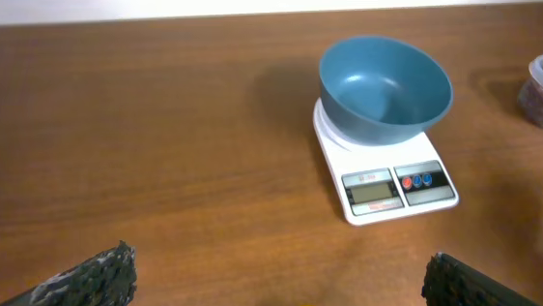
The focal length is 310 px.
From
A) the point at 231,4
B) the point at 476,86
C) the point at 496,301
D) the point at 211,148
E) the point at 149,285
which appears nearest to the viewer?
the point at 496,301

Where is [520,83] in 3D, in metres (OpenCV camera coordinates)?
(0.460, -0.128, 0.555)

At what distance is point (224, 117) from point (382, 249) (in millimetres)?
280

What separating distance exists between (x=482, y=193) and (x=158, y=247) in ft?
1.371

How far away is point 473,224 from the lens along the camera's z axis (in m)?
0.382

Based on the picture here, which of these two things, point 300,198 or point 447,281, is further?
point 300,198

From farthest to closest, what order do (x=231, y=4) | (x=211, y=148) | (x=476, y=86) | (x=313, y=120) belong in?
(x=231, y=4), (x=476, y=86), (x=313, y=120), (x=211, y=148)

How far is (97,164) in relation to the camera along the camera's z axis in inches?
16.20

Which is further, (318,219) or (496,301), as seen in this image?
(318,219)

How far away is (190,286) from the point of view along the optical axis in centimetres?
32.7

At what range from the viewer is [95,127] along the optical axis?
44.8cm

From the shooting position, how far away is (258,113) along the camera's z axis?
47.6 centimetres

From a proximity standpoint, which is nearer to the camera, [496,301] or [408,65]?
[496,301]

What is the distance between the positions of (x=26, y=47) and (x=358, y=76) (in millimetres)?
550

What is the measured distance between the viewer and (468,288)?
7.6 centimetres

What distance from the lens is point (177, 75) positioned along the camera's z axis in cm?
52.0

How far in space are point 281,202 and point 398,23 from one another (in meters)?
0.498

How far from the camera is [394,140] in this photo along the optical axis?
0.374m

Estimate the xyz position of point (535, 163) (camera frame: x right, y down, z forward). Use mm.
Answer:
(394, 15, 444)

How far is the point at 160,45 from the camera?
1.854ft

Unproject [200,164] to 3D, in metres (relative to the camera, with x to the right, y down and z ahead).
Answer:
(-0.093, 0.015, 0.418)

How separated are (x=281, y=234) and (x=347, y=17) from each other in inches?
19.64

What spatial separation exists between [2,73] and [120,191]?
0.311 metres
